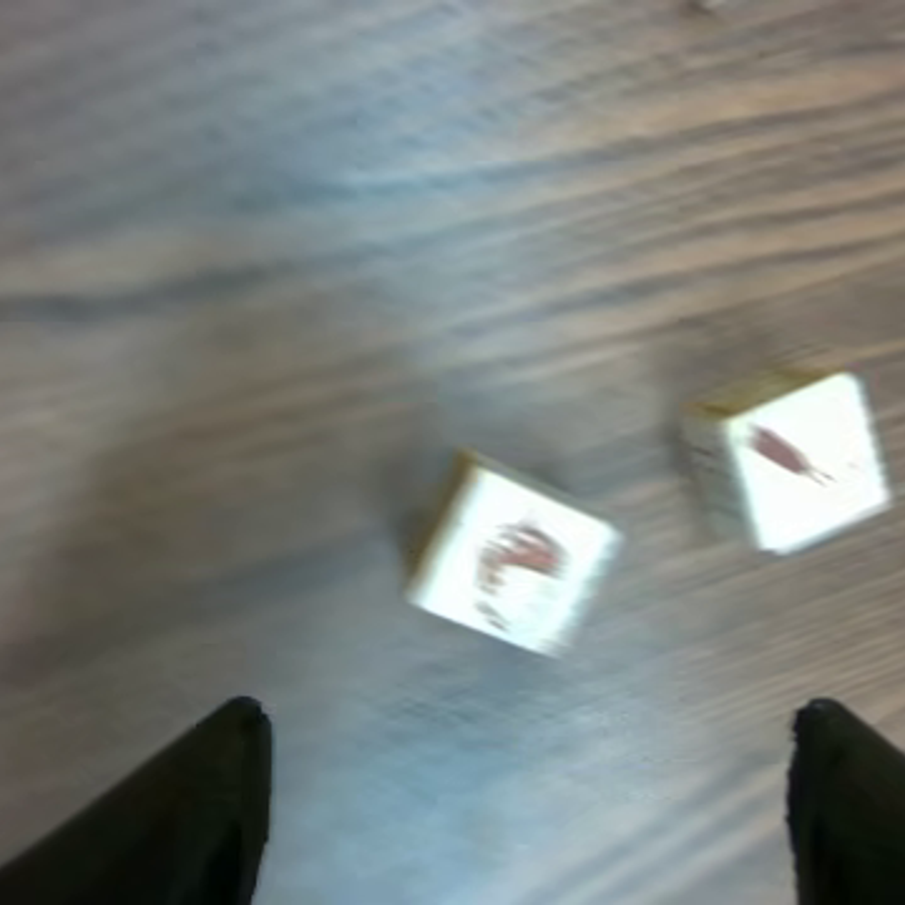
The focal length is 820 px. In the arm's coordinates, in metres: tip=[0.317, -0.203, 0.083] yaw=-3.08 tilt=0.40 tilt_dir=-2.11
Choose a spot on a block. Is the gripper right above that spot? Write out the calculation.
Block: at (514, 556)
Where the gripper would land: (439, 591)
Gap right in the picture ≈ 0.014 m
Gap up in the picture ≈ 0.006 m
Picture right, in the arm's axes = (cos(yaw), sin(yaw)) = (cos(-3.08), sin(-3.08)) = (-0.998, -0.062)
Picture up, in the arm's axes = (-sin(yaw), cos(yaw)) = (0.062, -0.998)
Move = gap right × picture right + gap up × picture up = 0.014 × (-0.998, -0.062) + 0.006 × (0.062, -0.998) = (-0.014, -0.007) m
New position = tip + move = (0.317, -0.203) + (-0.014, -0.007) = (0.303, -0.210) m
Distance to move = √((-0.014)² + (-0.007)²) = 0.016 m
Lined up (within 0.02 m)? 0.016 < 0.02, so yes
